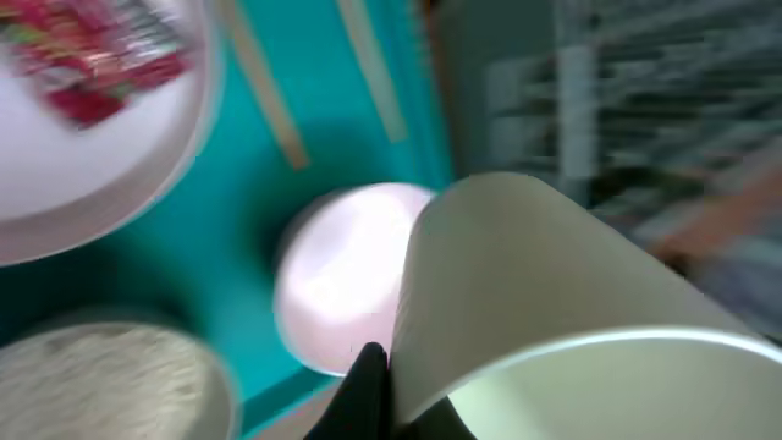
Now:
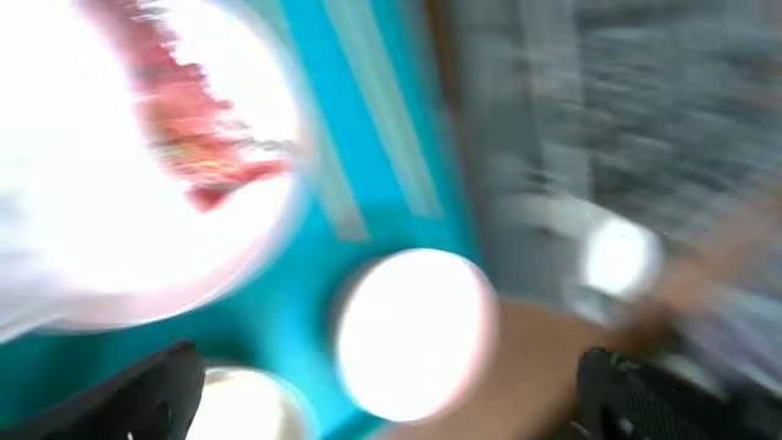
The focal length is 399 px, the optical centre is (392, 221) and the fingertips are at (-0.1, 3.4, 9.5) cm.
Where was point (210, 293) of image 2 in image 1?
[113, 226]
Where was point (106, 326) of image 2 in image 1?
out of view
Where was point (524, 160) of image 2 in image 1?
[531, 74]
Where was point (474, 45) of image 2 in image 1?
out of view
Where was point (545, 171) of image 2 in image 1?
[557, 92]
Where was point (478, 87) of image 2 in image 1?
out of view
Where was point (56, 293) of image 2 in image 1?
out of view
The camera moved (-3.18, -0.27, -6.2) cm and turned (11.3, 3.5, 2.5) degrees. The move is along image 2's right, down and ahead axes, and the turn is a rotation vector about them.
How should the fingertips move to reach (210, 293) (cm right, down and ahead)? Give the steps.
Same point in image 1: (113, 226)
Lens distortion: small
Without the rotation = (113, 226) rotated by (-11.3, -3.5, -2.5) degrees = (69, 322)
Parallax in x = 69 − 210 = -141 px
Pixels from centre = 69 − 392 = -323 px
Depth = (focal length × move right − pixels from centre × move ahead) / parallax = (399 × (-3.18) − (-323) × (-6.2)) / (-141) = (-1268.82 − 2002.6) / (-141) = -3271.42 / (-141) = 23.2 cm
Right of the camera ≈ -10.7 cm
Down from the camera ≈ 4.3 cm
Offset = (right, down, depth) − fingertips = (-10.7, 4.3, 23.2) − (-0.1, 3.4, 9.5) = (-10.6, 0.9, 13.7) cm
Between the fingers? no
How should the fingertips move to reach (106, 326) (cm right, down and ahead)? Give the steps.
Same point in image 1: out of view, so can't triangulate
Depth ≈ 20.3 cm
Right of the camera ≈ -14.8 cm
Down from the camera ≈ 5.5 cm
Offset = (right, down, depth) − fingertips = (-14.8, 5.5, 20.3) − (-0.1, 3.4, 9.5) = (-14.7, 2.1, 10.8) cm
Between the fingers? no
